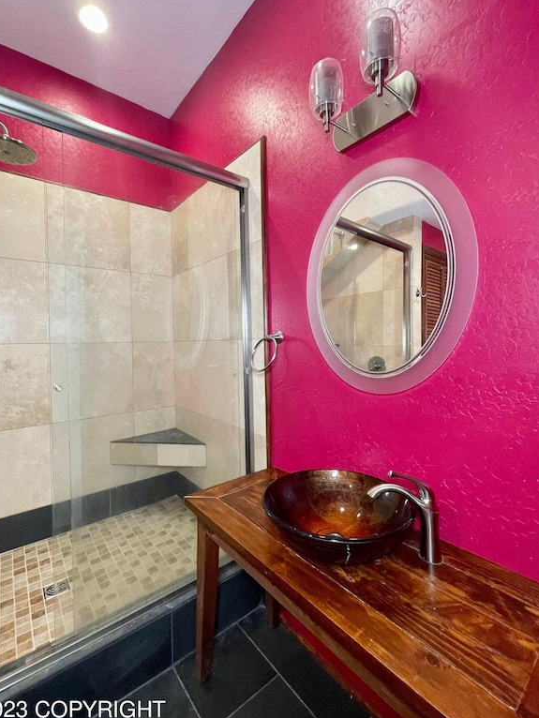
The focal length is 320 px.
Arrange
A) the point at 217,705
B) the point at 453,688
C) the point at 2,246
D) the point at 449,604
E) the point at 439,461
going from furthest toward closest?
the point at 2,246 → the point at 217,705 → the point at 439,461 → the point at 449,604 → the point at 453,688

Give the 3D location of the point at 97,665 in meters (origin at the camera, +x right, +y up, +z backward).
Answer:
(-0.57, -1.01, -1.08)

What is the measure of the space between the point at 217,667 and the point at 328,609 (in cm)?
90

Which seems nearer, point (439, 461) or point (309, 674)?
point (439, 461)

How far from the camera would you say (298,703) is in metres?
1.12

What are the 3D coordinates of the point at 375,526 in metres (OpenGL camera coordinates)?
(0.29, -0.46, -0.92)

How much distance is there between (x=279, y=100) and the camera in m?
1.29

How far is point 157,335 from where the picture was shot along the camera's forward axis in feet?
6.38

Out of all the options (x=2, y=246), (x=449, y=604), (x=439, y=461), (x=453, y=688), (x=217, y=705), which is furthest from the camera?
(x=2, y=246)

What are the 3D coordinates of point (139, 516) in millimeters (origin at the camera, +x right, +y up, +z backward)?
(-737, -884, -1822)

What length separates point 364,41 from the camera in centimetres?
82

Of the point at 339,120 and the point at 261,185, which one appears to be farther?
the point at 261,185

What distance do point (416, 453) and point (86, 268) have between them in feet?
5.80

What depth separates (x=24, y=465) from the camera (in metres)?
1.71

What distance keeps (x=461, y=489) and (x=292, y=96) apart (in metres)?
1.48

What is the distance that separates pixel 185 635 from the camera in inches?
49.8

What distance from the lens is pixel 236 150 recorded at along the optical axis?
5.05 ft

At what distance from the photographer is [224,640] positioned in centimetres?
134

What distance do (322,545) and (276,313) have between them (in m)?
0.90

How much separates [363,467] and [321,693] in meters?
0.80

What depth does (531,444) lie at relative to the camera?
2.44 ft

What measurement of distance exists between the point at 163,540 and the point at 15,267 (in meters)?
1.62

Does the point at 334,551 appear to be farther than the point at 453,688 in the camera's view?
Yes
